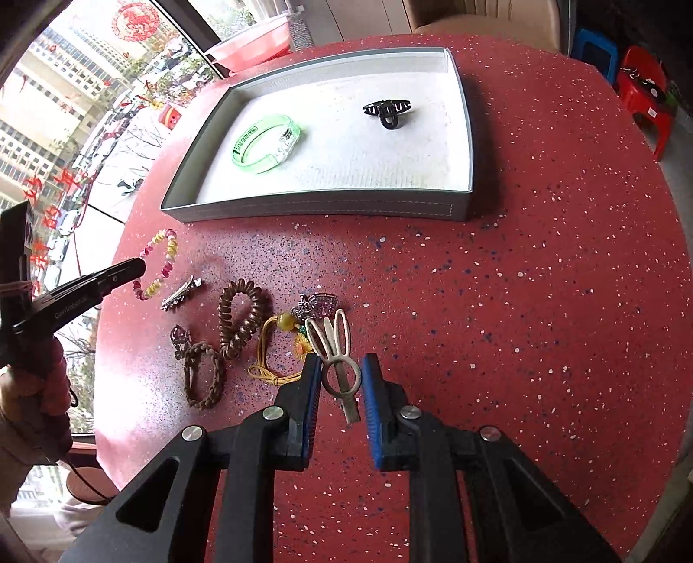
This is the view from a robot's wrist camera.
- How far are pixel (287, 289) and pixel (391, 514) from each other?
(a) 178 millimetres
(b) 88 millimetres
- (a) 178 millimetres
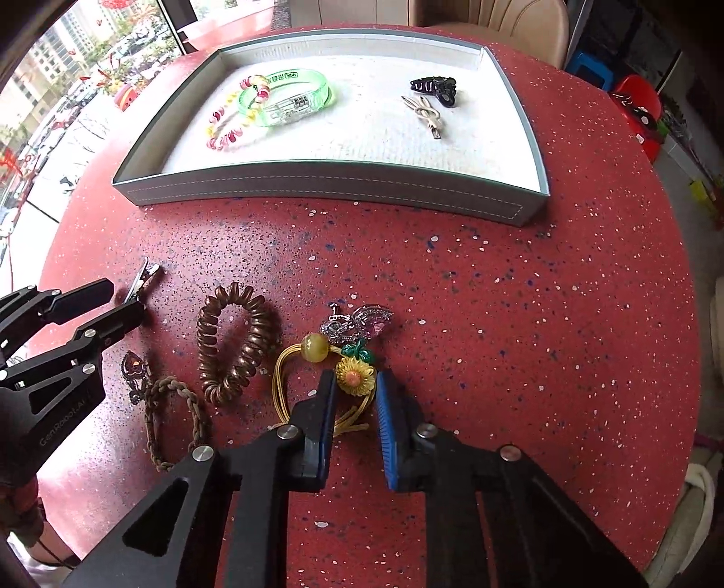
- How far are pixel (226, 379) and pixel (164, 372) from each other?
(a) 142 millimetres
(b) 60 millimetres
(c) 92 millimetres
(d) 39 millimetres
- (b) 60 millimetres
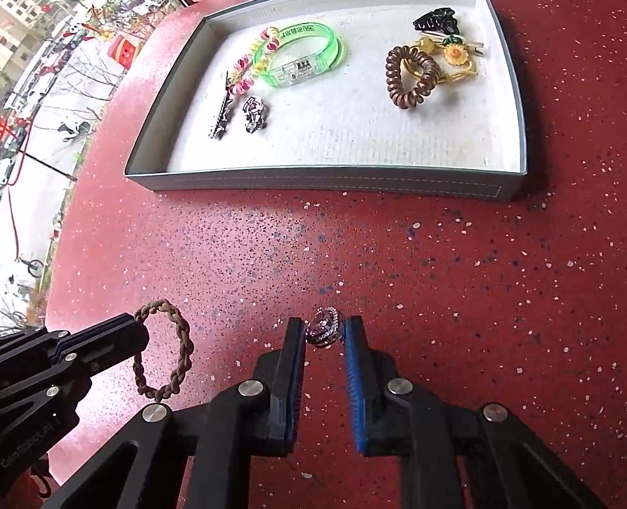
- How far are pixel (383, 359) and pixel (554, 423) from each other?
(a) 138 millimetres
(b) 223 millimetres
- (a) 138 millimetres
